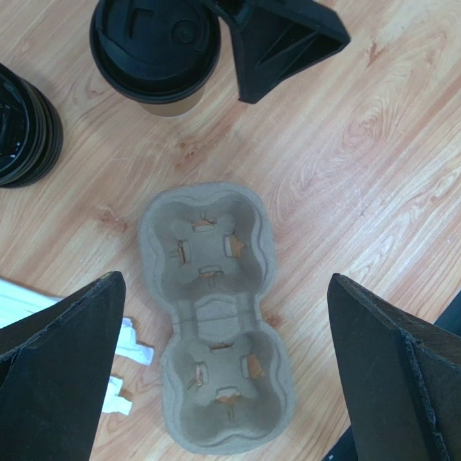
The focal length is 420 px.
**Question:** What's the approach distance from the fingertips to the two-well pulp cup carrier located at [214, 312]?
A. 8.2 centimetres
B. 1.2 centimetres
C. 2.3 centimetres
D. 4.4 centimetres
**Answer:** A

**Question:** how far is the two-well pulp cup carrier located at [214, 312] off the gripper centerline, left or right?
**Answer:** 1.0 centimetres left.

